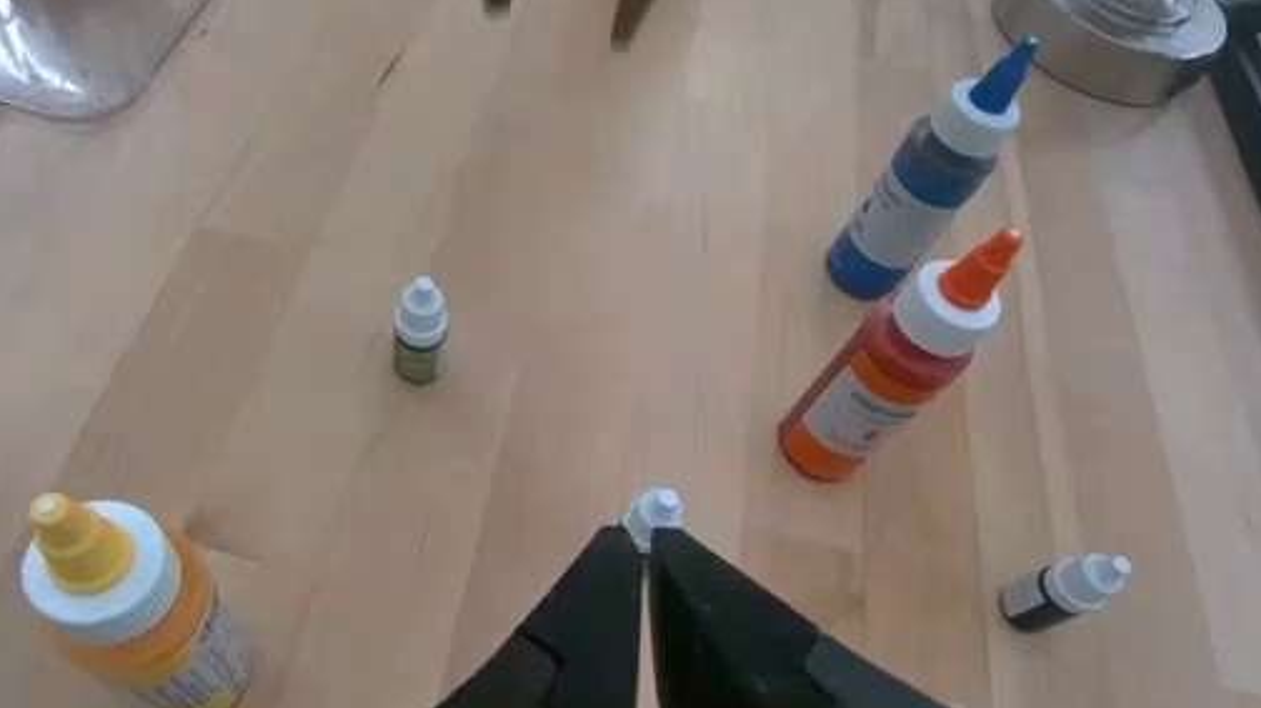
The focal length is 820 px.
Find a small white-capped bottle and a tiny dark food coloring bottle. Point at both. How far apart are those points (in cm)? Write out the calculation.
Small white-capped bottle: pixel (419, 316), depth ≈ 27.7 cm
Tiny dark food coloring bottle: pixel (1059, 594), depth ≈ 27.7 cm
Difference in the image plane ≈ 23.9 cm
Depth difference = 27.7 - 27.7 = 0.0 cm
Distance = √(difference in the image plane² + depth difference²) = √(23.9² + 0.0²) = 23.9 cm
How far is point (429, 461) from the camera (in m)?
0.293
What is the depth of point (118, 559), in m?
0.158
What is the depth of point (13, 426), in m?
0.273
